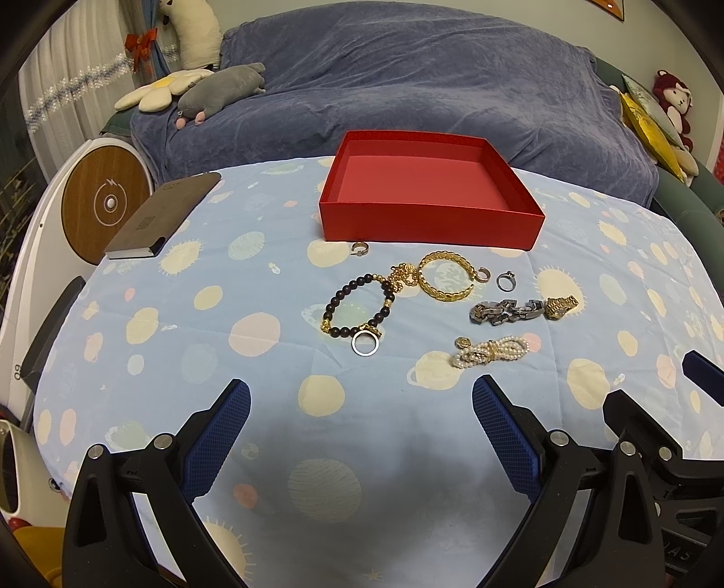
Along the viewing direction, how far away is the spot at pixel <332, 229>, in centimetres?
28.3 centimetres
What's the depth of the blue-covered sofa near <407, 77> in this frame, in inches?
33.8 inches
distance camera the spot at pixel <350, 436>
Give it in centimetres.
17.6 centimetres
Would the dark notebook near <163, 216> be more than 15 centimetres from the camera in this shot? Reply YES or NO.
YES
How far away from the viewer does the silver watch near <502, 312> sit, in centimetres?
22.2 centimetres
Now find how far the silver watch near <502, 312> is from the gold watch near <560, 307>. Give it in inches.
2.7 inches
